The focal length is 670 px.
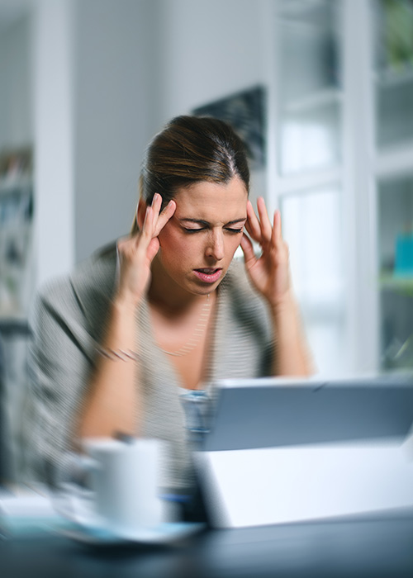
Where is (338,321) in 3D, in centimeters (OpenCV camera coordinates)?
(53, 13, 270)

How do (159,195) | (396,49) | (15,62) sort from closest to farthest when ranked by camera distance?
(159,195) < (396,49) < (15,62)

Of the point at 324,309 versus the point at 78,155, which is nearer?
the point at 324,309

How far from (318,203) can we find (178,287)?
63.9 inches

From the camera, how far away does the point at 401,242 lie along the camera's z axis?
2.37 metres

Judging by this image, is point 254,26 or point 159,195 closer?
point 159,195

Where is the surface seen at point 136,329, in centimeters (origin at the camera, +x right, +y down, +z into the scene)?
(-11, 7, 109)

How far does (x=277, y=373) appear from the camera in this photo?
1169 mm

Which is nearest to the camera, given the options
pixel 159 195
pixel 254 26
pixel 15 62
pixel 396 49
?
pixel 159 195

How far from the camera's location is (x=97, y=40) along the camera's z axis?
3.54 meters

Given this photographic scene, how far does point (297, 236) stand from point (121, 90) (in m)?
1.50

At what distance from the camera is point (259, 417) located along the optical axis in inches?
30.0

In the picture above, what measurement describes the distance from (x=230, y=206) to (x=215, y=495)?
0.45 meters

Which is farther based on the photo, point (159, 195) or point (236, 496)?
point (159, 195)

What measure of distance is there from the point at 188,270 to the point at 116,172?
8.46ft

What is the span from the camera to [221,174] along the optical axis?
3.35ft

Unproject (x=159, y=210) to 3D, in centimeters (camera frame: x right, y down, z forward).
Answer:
(-7, -12, 105)

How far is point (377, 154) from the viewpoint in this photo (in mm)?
2426

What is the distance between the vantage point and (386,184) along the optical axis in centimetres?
243

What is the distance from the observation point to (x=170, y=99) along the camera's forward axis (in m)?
3.66

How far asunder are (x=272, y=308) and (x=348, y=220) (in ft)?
4.52

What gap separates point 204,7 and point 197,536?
3268mm

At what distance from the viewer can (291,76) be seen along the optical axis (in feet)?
9.16
